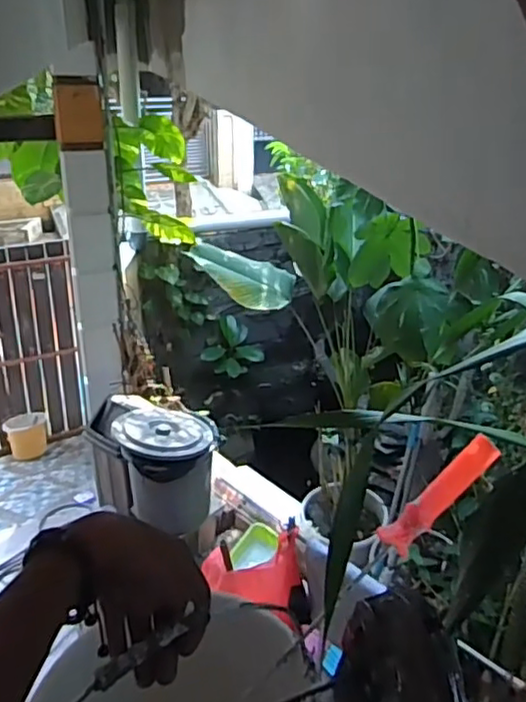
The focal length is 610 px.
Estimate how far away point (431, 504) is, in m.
0.655
